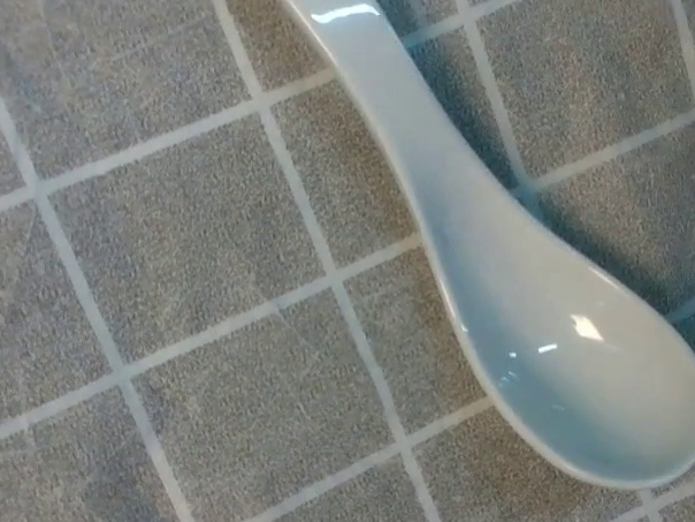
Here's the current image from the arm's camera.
Prompt: How far is the surface at (x=37, y=187) away from the surface at (x=17, y=319), in cm?
Response: 2.6 cm

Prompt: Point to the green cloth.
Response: I can't spot any green cloth.

Prompt: what depth is the spoon at (x=505, y=285) at
(Unit: cm)
Response: 22.1 cm

